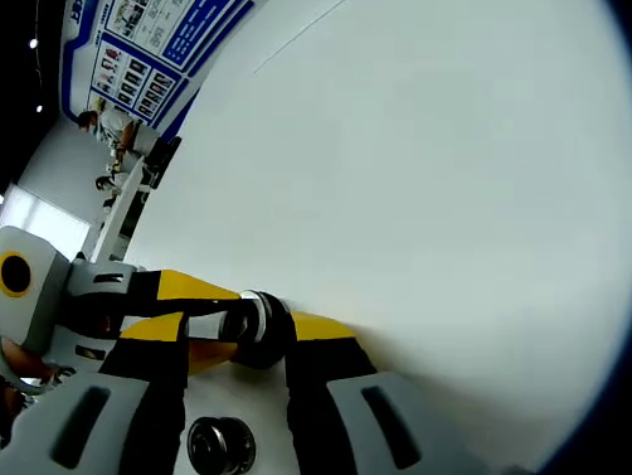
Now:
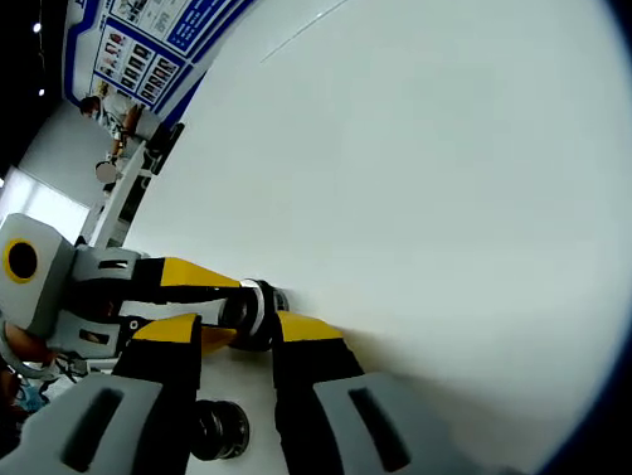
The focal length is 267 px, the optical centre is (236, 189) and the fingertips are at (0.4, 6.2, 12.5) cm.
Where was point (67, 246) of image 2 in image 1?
[62, 260]
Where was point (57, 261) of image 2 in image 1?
[51, 275]
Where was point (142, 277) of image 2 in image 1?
[138, 291]
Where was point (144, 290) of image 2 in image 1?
[140, 304]
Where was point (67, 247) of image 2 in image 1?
[62, 261]
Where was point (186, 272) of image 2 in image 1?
[184, 285]
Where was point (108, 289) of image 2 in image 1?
[105, 303]
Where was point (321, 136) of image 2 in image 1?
[317, 141]
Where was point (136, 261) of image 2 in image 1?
[132, 274]
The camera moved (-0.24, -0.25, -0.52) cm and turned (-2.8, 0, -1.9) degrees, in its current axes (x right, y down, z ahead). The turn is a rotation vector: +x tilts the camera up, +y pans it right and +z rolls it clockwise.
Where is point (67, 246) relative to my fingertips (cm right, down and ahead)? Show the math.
Same point in image 1: (62, 260)
Lens distortion: too large to triangulate
Depth by eye ≈ 14.6 cm
Right of the camera ≈ -11.0 cm
Down from the camera ≈ 3.7 cm
Offset = (right, down, depth) - fingertips = (-11.0, 3.7, 14.6) - (0.4, 6.2, 12.5) = (-11.4, -2.5, 2.1) cm
Between the fingers? no
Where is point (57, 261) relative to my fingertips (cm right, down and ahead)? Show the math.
Same point in image 1: (51, 275)
Lens distortion: too large to triangulate
Depth by eye ≈ 13.3 cm
Right of the camera ≈ -11.0 cm
Down from the camera ≈ 4.4 cm
Offset = (right, down, depth) - fingertips = (-11.0, 4.4, 13.3) - (0.4, 6.2, 12.5) = (-11.4, -1.8, 0.8) cm
Between the fingers? no
